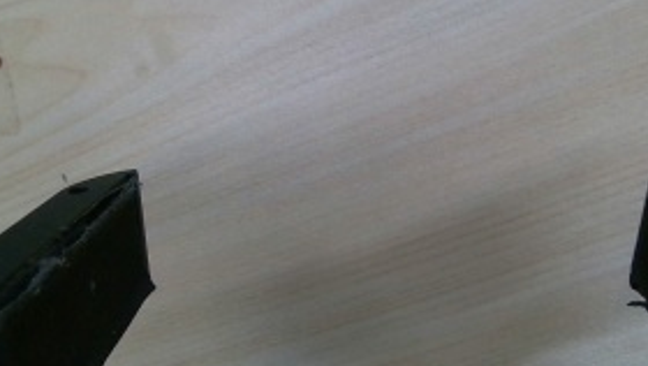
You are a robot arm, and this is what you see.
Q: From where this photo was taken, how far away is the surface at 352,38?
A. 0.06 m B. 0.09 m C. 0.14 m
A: C
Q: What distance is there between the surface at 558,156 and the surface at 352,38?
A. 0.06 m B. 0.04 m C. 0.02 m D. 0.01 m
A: A
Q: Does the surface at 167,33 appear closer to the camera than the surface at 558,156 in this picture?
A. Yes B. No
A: B
